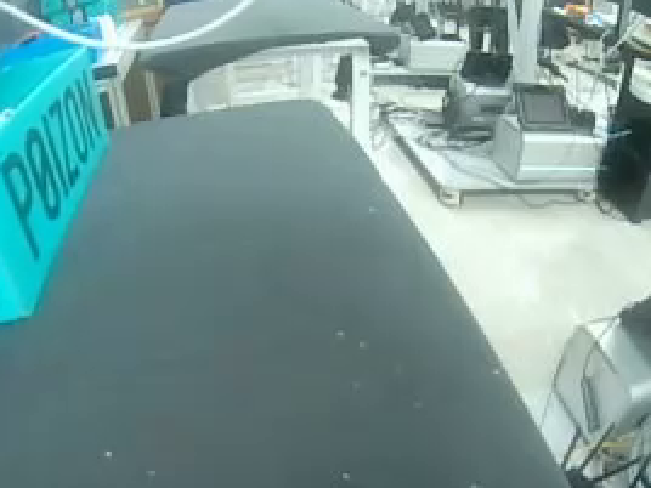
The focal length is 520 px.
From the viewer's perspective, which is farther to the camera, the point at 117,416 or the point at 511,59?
the point at 511,59

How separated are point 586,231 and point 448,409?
1810 millimetres

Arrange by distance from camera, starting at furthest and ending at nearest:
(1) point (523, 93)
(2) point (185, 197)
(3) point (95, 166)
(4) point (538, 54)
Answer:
(4) point (538, 54) > (1) point (523, 93) > (3) point (95, 166) > (2) point (185, 197)

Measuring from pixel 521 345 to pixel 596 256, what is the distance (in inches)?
25.37

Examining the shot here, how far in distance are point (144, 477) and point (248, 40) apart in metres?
1.207

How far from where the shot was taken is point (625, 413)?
0.860 m

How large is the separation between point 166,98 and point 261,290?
1.096 meters

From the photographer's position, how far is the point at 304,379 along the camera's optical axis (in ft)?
1.125

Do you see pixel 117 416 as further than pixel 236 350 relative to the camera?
No

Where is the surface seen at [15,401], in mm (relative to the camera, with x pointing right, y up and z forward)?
(-233, -110, 323)

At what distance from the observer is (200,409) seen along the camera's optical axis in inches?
12.69

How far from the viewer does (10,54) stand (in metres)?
1.227

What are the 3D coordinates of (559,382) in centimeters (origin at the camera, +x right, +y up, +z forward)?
(54.2, -29.0, 106.1)

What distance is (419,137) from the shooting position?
2269 millimetres

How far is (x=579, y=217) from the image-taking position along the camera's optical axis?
1941 millimetres

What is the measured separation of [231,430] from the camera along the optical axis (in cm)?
30.8

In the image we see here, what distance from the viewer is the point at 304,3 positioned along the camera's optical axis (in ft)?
5.960

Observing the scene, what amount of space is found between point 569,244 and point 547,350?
0.606 m

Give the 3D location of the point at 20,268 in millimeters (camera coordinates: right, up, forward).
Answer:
(-263, -10, 392)

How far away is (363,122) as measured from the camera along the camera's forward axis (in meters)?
1.526

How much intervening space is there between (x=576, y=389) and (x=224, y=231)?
88.3 centimetres

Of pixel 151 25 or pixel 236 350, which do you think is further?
pixel 151 25

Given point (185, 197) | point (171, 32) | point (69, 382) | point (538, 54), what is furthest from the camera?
point (538, 54)
